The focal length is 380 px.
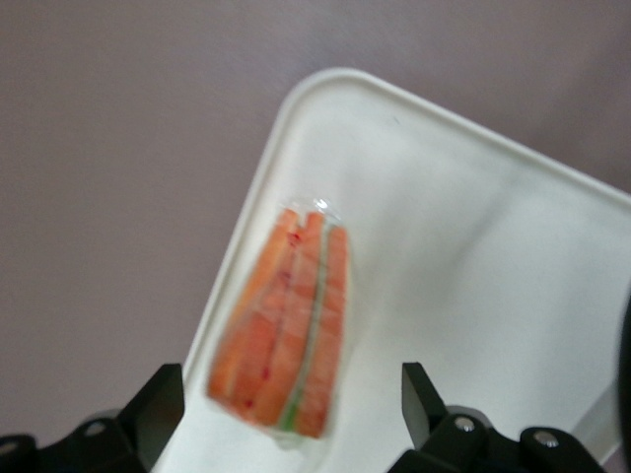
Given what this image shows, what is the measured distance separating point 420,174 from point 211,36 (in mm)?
133

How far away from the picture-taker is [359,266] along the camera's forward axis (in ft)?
0.73

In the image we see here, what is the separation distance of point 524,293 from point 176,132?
0.717 feet

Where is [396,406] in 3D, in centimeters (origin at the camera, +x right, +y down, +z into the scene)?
(5.0, 11.1, 24.6)

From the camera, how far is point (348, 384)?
245mm

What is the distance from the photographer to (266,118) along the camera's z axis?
208 millimetres

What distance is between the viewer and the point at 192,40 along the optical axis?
0.656 feet

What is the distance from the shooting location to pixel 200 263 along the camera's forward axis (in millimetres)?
235

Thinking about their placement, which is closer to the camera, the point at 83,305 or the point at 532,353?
the point at 532,353

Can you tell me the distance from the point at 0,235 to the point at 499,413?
34.1 cm

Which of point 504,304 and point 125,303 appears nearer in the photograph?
point 504,304

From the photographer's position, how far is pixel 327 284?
0.21 meters

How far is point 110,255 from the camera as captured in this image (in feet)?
0.79

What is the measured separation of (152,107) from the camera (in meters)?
0.21

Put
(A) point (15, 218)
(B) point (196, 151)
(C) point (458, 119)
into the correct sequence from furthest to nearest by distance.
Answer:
(A) point (15, 218), (B) point (196, 151), (C) point (458, 119)

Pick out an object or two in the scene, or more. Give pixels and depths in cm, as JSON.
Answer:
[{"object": "sandwich", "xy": [289, 331], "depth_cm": 19.9}, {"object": "tray", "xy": [472, 255], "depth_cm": 21.4}]

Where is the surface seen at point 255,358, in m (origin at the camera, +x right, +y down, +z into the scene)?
(-0.032, 0.061, 0.192)

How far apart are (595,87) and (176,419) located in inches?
9.52
